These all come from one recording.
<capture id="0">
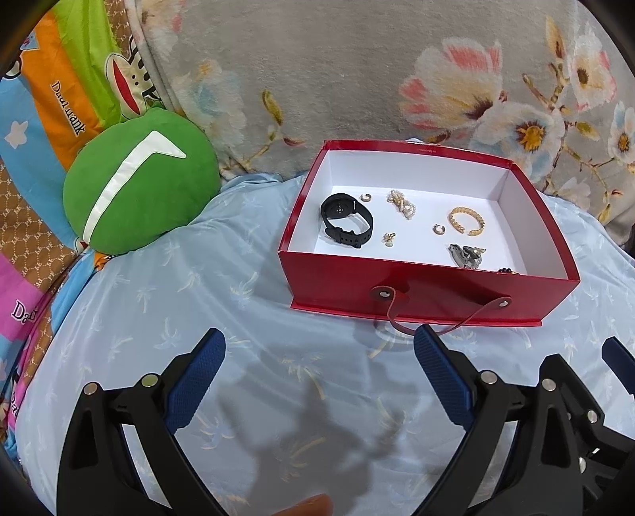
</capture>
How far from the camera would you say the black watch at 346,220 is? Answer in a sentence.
The depth of the black watch at 346,220 is 35.6 cm.

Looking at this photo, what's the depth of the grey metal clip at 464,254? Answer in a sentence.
The camera is separated from the grey metal clip at 464,254 by 27.7 cm.

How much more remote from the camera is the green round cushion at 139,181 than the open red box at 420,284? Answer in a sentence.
The offset in depth of the green round cushion at 139,181 relative to the open red box at 420,284 is 15.4 cm.

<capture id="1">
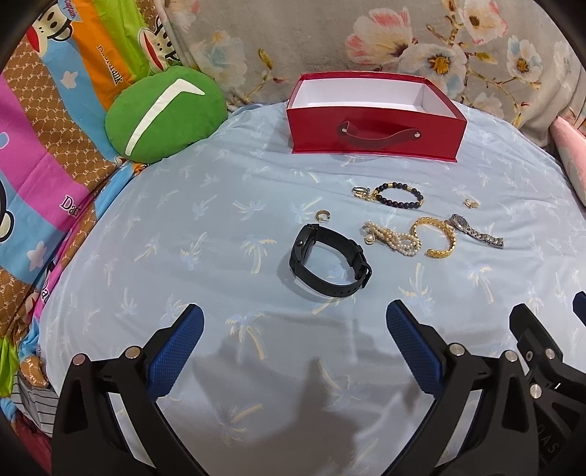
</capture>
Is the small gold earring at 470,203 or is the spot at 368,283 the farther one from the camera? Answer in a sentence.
Of the small gold earring at 470,203 and the spot at 368,283, the one sitting further away is the small gold earring at 470,203.

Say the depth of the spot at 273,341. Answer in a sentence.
The scene depth at the spot at 273,341 is 18.5 cm.

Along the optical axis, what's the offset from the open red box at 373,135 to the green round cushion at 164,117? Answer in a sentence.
In this image, the green round cushion at 164,117 is behind the open red box at 373,135 by roughly 11.9 cm.

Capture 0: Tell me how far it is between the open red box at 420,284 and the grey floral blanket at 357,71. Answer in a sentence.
The open red box at 420,284 and the grey floral blanket at 357,71 sit about 32.3 cm from each other.

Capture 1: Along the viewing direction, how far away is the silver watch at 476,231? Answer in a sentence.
The estimated depth of the silver watch at 476,231 from the camera is 22.3 cm.

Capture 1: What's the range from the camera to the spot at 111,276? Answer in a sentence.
The range from the camera to the spot at 111,276 is 25.7 cm.

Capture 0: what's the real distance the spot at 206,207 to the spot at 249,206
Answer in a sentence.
The spot at 206,207 and the spot at 249,206 sit about 13.4 cm from each other.

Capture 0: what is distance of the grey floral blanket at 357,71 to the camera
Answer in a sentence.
Looking through the camera, the grey floral blanket at 357,71 is about 29.1 cm away.

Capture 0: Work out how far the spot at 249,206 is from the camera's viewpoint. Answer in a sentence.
Measured from the camera, the spot at 249,206 is 37.5 cm away.

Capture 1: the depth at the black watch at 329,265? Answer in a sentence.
The black watch at 329,265 appears at a camera distance of 23.0 cm.

